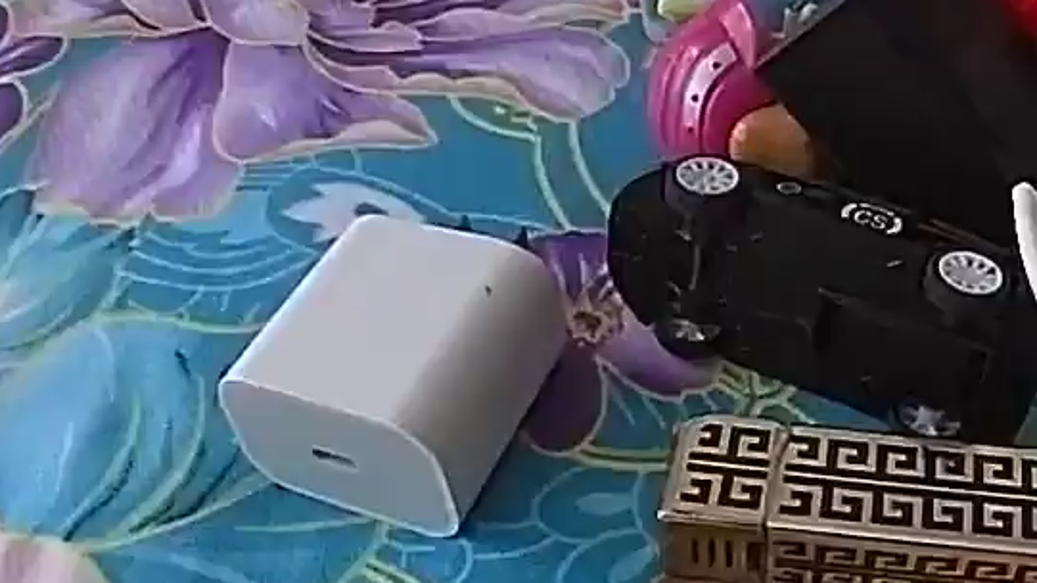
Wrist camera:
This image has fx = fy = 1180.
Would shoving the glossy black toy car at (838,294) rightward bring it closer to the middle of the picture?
no
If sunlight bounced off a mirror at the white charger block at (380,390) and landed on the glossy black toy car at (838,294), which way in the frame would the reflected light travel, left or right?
right
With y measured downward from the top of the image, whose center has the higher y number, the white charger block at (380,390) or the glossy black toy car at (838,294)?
the white charger block
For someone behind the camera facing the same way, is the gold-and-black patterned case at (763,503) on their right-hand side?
yes
